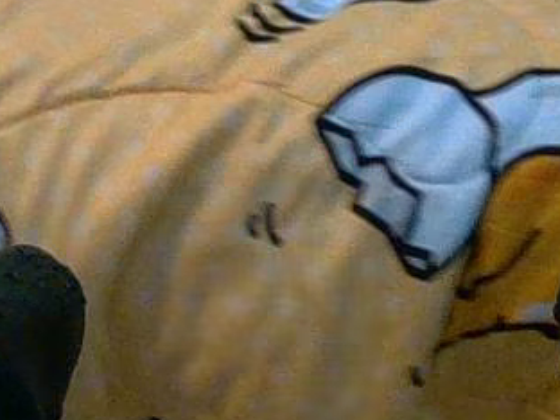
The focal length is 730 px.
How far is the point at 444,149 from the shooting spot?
1.325ft

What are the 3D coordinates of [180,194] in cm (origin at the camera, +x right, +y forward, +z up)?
(-5.4, 39.4, 0.8)

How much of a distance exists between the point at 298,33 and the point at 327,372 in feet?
0.653

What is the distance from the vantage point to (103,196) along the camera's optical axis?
39.2cm

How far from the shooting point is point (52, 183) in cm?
39.4

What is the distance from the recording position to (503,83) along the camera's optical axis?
0.416m

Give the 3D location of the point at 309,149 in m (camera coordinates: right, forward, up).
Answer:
(0.016, 0.404, 0.032)

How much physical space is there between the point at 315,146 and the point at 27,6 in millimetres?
204

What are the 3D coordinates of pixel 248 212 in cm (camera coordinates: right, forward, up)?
(-1.7, 39.9, -0.2)

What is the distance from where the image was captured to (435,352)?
1.389ft

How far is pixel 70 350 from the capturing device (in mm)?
95

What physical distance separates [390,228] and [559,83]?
0.129 metres

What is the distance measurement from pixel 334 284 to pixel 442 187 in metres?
0.079

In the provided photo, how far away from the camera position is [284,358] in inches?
16.13

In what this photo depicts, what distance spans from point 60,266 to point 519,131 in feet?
1.145

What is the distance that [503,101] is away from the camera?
41.1cm

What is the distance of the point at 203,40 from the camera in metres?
0.431

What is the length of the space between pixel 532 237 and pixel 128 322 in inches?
8.99
